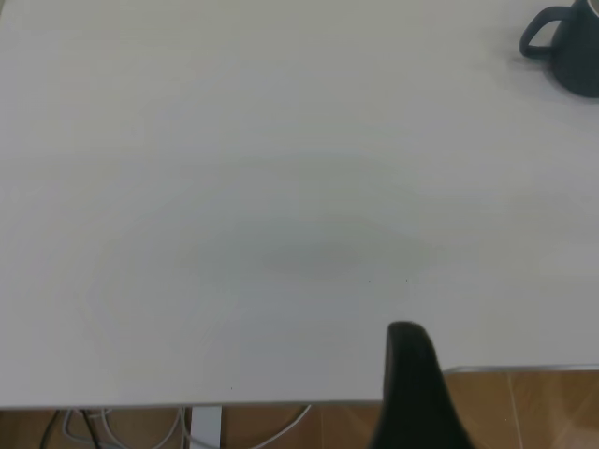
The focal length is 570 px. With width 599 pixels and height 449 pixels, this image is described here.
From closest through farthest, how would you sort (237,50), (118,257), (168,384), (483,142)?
1. (168,384)
2. (118,257)
3. (483,142)
4. (237,50)

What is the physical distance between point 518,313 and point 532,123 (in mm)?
201

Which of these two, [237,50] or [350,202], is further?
[237,50]

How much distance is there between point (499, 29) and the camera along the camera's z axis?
0.623 m

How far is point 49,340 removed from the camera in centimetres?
47.1

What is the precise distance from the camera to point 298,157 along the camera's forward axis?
1.803 feet

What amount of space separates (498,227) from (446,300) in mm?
87

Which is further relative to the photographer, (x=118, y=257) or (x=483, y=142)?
(x=483, y=142)

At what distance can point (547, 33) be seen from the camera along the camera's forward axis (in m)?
0.601

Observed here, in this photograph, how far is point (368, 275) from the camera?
1.621 feet

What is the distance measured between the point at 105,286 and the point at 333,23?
36.6 centimetres

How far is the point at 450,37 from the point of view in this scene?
61.8 cm

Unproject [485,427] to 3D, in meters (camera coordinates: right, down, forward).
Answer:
(0.164, 0.181, 0.531)

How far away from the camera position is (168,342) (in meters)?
0.469

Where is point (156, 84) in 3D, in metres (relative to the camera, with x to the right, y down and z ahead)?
(-0.152, -0.150, 0.590)

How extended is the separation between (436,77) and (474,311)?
25.3cm

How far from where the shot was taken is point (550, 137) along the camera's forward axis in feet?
1.830
